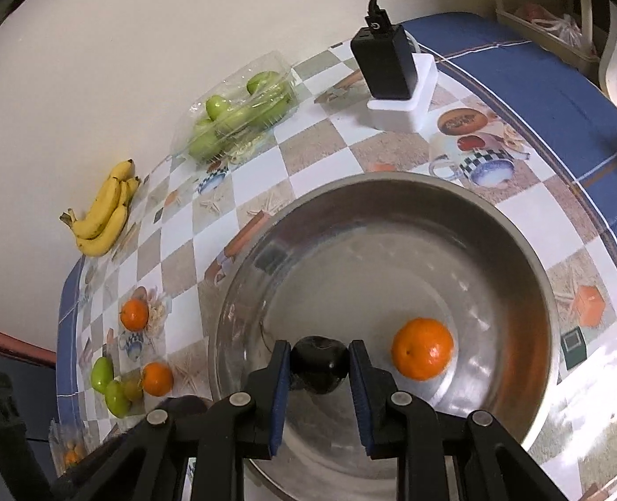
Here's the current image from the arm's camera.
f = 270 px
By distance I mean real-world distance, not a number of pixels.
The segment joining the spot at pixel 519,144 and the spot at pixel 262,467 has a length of 32.1cm.
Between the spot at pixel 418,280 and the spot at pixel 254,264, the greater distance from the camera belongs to the spot at pixel 254,264.
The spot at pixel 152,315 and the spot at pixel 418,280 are 29.8cm apart.
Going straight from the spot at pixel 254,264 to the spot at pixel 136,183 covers 43.1cm.
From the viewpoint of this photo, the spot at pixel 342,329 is 18.1cm away.
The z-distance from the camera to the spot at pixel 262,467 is 13.5cm.
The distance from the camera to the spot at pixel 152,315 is 28.9cm.
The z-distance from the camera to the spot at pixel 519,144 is 17.0cm.
